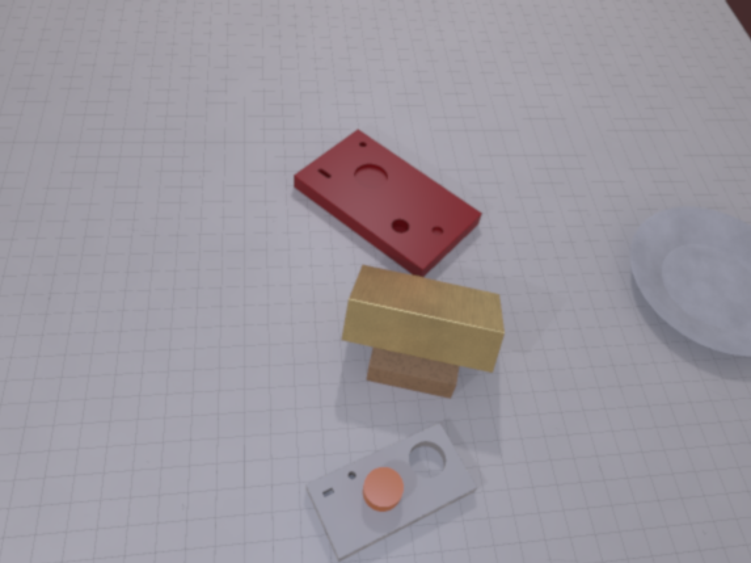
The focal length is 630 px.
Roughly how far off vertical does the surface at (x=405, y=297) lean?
58 degrees
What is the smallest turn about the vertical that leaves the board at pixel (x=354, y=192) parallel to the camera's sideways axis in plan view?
41 degrees
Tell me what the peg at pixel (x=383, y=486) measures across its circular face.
3 cm
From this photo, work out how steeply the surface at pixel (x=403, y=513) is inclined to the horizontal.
1 degree
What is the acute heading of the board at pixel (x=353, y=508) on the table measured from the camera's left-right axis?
26 degrees
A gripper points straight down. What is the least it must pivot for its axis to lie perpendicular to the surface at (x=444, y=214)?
0 degrees
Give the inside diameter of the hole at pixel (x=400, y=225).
2 cm
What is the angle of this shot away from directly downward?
35 degrees
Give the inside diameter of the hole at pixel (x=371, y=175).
3 cm
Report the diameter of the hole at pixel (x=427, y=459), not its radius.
3 cm
